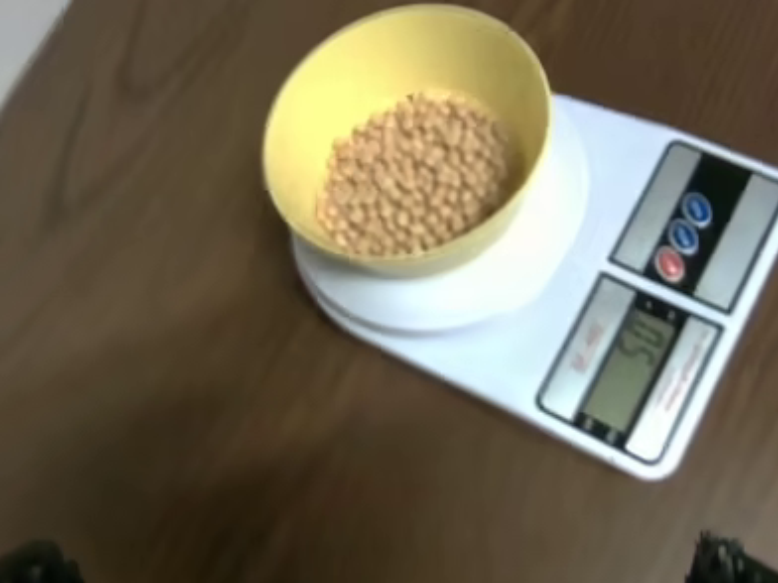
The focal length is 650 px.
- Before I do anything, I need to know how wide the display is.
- 0.020 m
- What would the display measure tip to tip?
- 0.052 m
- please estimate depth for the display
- 0.278 m
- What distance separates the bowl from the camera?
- 0.287 m
